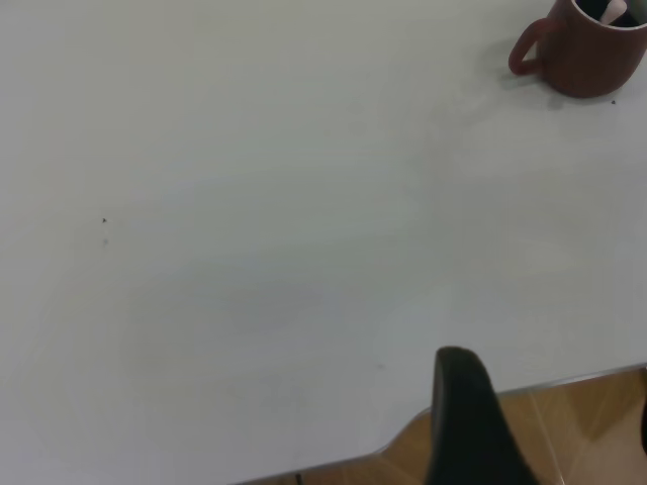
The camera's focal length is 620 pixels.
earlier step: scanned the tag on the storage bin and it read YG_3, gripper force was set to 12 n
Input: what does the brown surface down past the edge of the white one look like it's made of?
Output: wood, or something wood-look
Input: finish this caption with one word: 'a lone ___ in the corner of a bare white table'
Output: mug
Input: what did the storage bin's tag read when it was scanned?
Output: the bin's tag read YG_3.
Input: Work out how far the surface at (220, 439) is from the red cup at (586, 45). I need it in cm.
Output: 44.7
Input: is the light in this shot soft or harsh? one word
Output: soft
